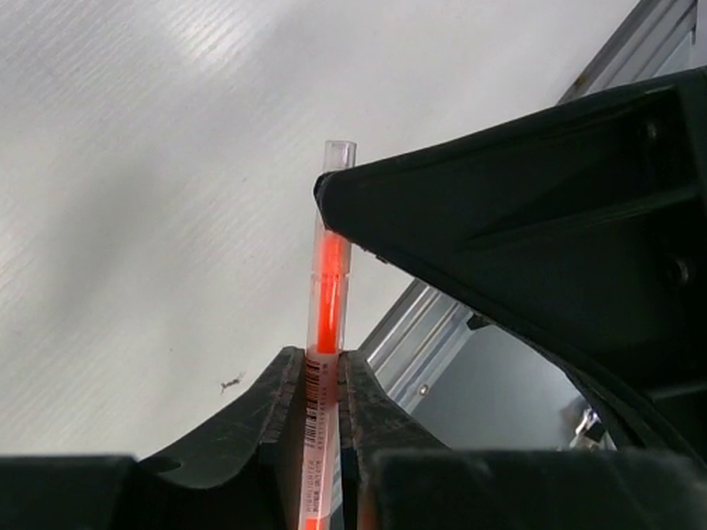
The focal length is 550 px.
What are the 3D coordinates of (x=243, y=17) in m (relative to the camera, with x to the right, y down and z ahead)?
(-0.049, -0.110, 0.249)

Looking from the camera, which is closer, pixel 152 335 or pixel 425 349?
pixel 152 335

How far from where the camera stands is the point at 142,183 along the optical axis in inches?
9.44

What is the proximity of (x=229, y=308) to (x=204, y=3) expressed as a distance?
146 mm

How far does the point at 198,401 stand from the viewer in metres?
0.299

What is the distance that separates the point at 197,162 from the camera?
25.4 centimetres

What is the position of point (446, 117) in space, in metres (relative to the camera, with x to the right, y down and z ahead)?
(0.061, -0.097, 0.370)

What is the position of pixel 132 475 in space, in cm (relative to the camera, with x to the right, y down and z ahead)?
(-1.4, 1.3, 3.3)

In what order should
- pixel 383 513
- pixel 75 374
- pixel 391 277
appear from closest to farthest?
pixel 383 513, pixel 75 374, pixel 391 277

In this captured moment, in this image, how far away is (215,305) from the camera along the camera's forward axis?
0.941 feet

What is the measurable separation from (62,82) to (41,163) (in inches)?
1.25

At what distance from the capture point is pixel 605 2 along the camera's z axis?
46.3cm

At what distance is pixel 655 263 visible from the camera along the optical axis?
119 mm

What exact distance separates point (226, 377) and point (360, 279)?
4.24 inches

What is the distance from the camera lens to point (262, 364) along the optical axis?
12.73 inches

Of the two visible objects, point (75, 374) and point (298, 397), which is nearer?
point (298, 397)

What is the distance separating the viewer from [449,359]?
467mm

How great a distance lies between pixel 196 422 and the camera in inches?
11.91

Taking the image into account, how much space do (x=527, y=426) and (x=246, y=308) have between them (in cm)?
47.5

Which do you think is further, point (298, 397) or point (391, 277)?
point (391, 277)

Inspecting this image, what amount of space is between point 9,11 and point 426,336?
13.23 inches

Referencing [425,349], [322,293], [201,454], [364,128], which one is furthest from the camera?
[425,349]

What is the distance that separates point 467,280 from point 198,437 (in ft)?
0.226
